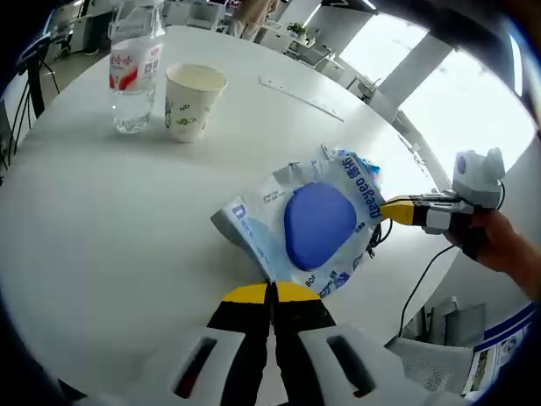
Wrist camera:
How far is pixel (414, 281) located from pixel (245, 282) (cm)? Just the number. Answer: 37.8
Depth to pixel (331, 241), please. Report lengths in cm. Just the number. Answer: 16.4
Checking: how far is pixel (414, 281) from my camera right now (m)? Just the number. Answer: 0.287
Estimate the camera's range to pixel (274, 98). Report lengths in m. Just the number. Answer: 0.373
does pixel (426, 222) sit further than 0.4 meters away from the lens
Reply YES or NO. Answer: NO
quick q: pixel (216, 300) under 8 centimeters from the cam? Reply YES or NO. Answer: NO
